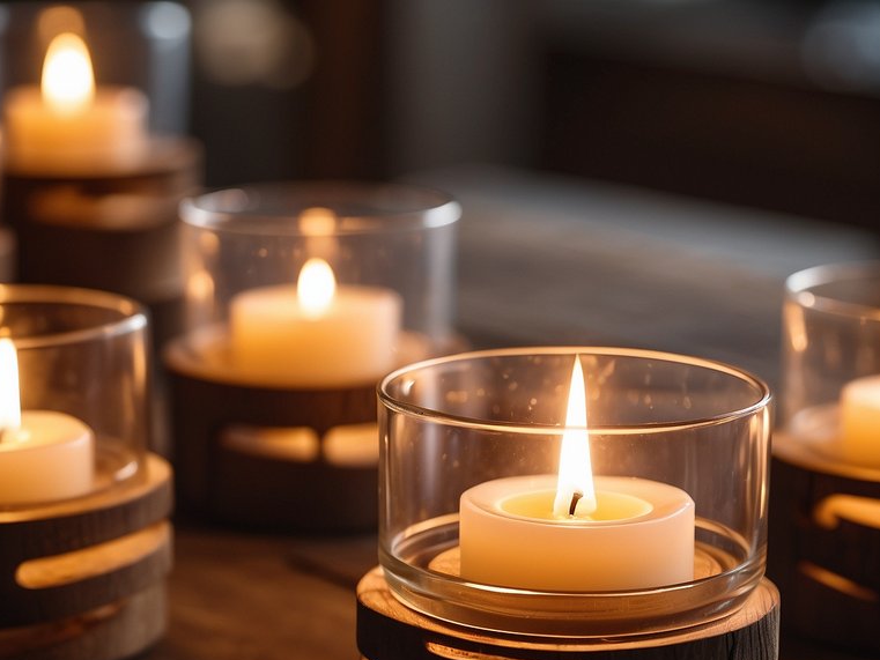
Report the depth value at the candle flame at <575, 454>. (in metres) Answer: The camera is 0.477 metres from the candle flame at <575, 454>.
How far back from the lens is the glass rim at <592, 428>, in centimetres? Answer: Around 46.8 centimetres.
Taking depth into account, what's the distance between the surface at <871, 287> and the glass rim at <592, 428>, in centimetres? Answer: Around 20.2 centimetres, point to point.
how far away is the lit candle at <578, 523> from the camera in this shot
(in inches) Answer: Approximately 18.7 inches.
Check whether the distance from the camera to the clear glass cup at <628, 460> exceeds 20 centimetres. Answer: Yep
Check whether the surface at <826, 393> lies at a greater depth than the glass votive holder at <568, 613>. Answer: Yep
